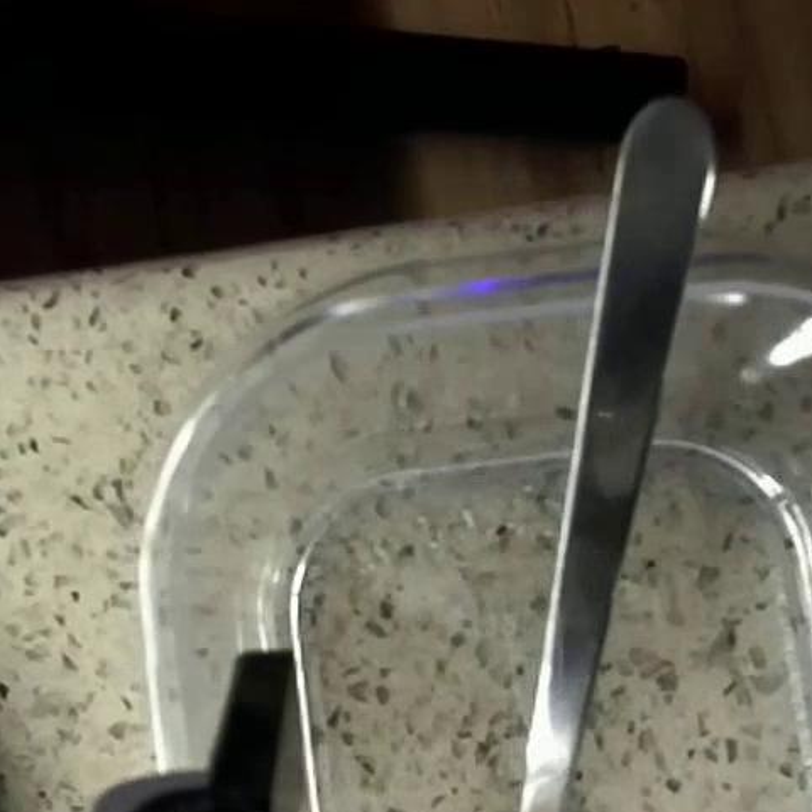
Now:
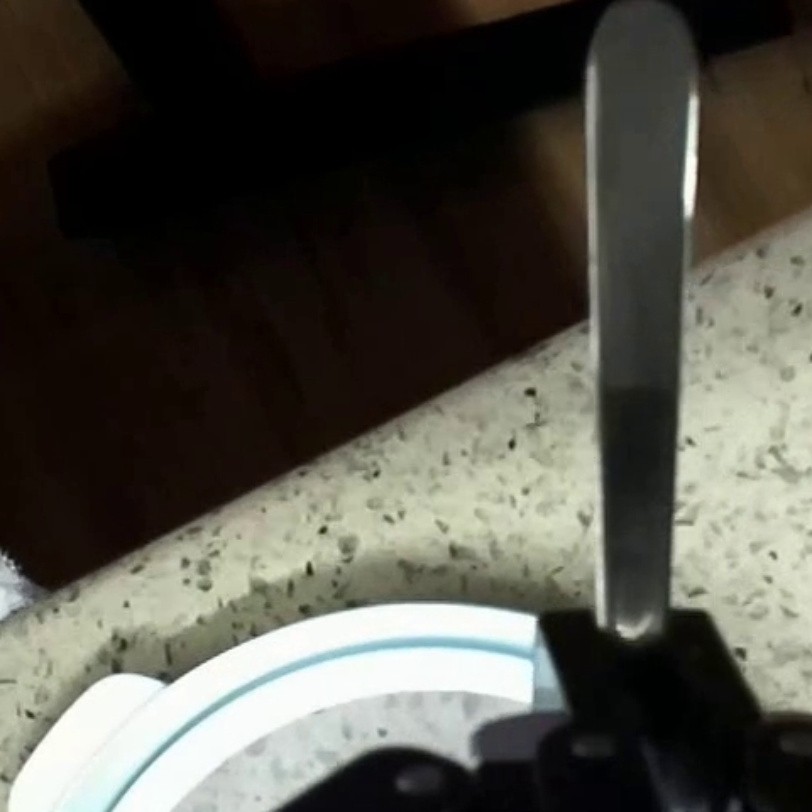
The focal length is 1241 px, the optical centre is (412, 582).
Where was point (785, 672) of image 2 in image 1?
[41, 725]
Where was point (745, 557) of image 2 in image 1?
[44, 588]
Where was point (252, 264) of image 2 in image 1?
[96, 189]
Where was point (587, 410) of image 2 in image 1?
out of view
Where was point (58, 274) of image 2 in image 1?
out of view
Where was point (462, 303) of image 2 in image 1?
hidden
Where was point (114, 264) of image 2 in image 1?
out of view
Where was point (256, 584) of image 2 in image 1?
out of view
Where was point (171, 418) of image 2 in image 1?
out of view
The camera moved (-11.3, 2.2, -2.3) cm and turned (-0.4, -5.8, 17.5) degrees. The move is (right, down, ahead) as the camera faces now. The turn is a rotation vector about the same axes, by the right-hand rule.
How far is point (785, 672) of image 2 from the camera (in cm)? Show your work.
Same point in image 1: (41, 725)
Lens distortion: small
Corrected for the turn = (41, 725) rotated by (0.4, 5.8, -17.5) degrees = (230, 797)
Disparity in x = 230 - 785 = -555 px
Pixels from centre = 230 - 412 = -182 px
Depth = (focal length · move right - pixels from centre · move ahead) / disparity = (1241 · (-11.3) - (-182) · (-2.3)) / (-555) = (-14023.3 - 418.6) / (-555) = -14441.9 / (-555) = 26.0 cm
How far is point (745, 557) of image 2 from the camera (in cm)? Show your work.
Same point in image 1: (44, 588)
Lens distortion: small
Corrected for the turn = (44, 588) rotated by (0.4, 5.8, -17.5) degrees = (192, 668)
Disparity in x = 192 - 745 = -553 px
Pixels from centre = 192 - 412 = -220 px
Depth = (focal length · move right - pixels from centre · move ahead) / disparity = (1241 · (-11.3) - (-220) · (-2.3)) / (-553) = (-14023.3 - 506) / (-553) = -14529.3 / (-553) = 26.3 cm
